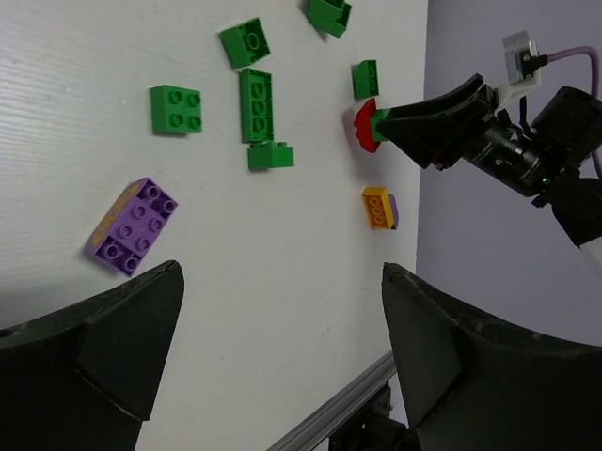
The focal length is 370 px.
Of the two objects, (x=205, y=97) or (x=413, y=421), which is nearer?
(x=413, y=421)

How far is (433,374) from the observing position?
0.304ft

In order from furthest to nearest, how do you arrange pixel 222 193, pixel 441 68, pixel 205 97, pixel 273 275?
pixel 441 68 > pixel 273 275 > pixel 222 193 > pixel 205 97

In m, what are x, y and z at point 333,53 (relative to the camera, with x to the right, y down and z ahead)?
(0.049, -0.217, 0.453)

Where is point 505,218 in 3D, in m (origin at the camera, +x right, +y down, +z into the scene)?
(0.406, -0.020, 0.704)

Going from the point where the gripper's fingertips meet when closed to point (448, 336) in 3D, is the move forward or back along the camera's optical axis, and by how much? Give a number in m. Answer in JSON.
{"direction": "back", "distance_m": 0.066}

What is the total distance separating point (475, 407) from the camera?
71mm

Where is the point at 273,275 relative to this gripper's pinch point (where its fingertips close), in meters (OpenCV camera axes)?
(-0.017, 0.033, 0.248)

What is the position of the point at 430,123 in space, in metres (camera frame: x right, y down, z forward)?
(0.157, -0.122, 0.424)

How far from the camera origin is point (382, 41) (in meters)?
0.56

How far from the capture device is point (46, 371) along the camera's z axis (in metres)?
0.07

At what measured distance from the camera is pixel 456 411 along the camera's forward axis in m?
0.08

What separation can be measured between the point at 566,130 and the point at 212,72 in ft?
1.22

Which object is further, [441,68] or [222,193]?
[441,68]

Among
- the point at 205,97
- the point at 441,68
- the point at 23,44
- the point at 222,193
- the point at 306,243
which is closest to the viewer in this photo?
the point at 23,44

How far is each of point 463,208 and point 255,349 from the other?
0.55m

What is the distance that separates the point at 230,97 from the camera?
0.33m

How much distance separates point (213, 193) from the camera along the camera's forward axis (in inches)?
12.76

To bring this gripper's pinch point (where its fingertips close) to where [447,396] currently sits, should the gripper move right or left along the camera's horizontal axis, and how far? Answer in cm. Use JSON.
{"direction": "right", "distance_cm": 4.1}

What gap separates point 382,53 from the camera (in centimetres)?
56.0

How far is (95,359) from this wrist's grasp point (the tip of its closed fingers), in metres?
0.08

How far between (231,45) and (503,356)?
31.9 cm

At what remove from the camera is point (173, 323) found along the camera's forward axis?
0.14m

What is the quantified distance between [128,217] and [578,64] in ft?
2.47

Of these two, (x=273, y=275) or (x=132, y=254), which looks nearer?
(x=132, y=254)

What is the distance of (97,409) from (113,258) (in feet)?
0.54

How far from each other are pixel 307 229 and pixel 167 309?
31.4cm
